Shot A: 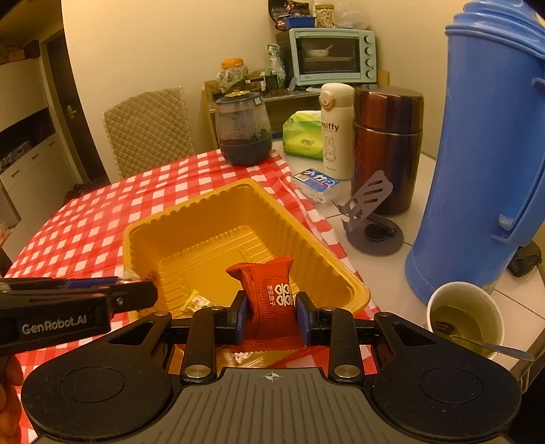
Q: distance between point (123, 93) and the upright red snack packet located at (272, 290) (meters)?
1.485 metres
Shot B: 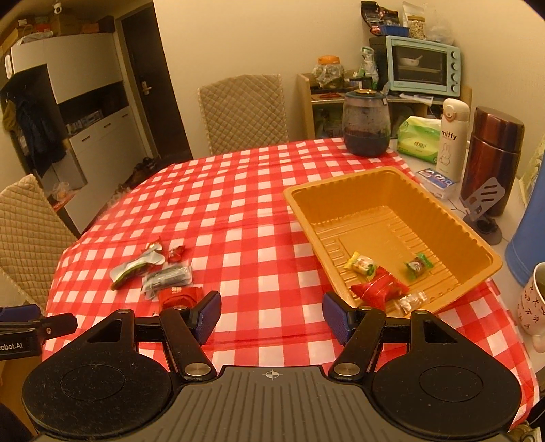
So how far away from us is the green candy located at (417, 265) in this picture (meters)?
0.299 metres
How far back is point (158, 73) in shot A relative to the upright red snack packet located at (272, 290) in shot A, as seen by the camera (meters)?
0.927 metres
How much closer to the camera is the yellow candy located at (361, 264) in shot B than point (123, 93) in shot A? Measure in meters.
0.743 metres
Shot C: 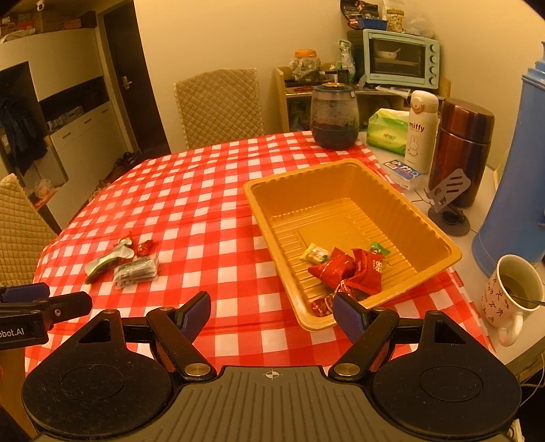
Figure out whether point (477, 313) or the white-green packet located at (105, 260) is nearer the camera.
Point (477, 313)
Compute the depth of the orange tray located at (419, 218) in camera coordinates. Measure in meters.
0.299 metres
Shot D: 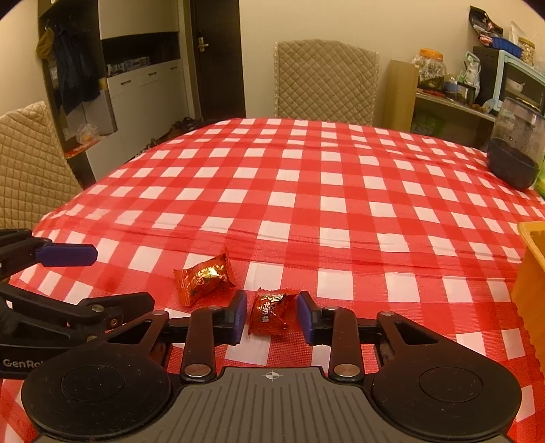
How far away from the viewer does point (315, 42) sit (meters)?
0.784 metres
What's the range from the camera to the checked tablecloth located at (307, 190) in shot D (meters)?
0.280 metres
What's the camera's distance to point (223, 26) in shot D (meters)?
2.063 metres
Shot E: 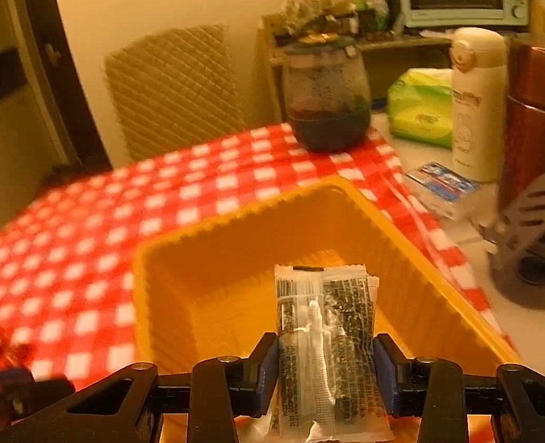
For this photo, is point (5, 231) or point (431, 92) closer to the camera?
Point (431, 92)
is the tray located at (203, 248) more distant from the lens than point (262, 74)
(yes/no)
No
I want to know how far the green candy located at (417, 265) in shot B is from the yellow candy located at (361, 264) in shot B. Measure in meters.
0.079 metres
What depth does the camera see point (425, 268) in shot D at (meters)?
0.189 metres
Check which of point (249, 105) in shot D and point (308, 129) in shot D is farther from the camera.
Point (249, 105) in shot D
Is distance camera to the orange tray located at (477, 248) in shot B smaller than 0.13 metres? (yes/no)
No
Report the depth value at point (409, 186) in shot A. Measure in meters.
0.353 metres
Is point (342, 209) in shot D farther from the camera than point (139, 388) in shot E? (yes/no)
Yes
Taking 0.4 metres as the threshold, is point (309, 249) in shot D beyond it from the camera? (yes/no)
No
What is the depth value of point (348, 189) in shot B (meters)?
0.405 metres
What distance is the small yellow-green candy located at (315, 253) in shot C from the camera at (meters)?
0.345 metres
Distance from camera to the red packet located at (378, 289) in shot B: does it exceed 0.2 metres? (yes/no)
Yes
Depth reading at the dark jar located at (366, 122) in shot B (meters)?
0.530 metres
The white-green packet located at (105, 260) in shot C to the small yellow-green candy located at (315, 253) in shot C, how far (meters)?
0.347 metres
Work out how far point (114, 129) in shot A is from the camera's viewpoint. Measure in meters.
0.985 metres
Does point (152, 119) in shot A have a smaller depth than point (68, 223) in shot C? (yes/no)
Yes
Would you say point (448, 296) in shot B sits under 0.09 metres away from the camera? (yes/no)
No
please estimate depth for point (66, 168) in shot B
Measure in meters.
1.702 metres
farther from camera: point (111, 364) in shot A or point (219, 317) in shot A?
Point (219, 317) in shot A
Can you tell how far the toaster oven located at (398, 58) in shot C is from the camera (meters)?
0.933 metres
